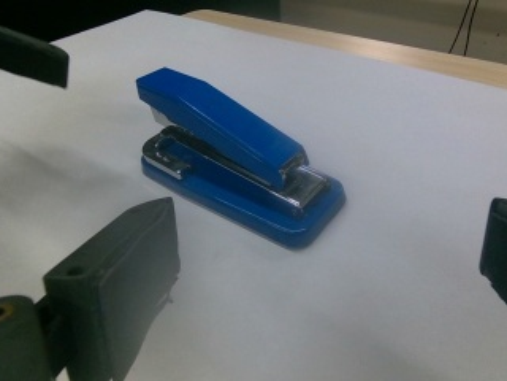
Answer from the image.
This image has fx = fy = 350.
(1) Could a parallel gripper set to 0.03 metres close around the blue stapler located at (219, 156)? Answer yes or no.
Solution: No.
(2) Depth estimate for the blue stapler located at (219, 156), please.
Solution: Approximately 19.7 centimetres.
